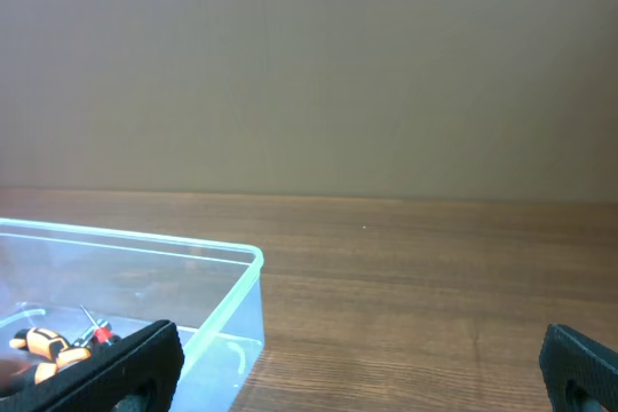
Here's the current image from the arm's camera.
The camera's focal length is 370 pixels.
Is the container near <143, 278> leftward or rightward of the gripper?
left
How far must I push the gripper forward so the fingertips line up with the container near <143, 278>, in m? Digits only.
0.232
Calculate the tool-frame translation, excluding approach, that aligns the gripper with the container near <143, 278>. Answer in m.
0.221 to the left and 0.149 down
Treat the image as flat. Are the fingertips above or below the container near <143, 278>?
below
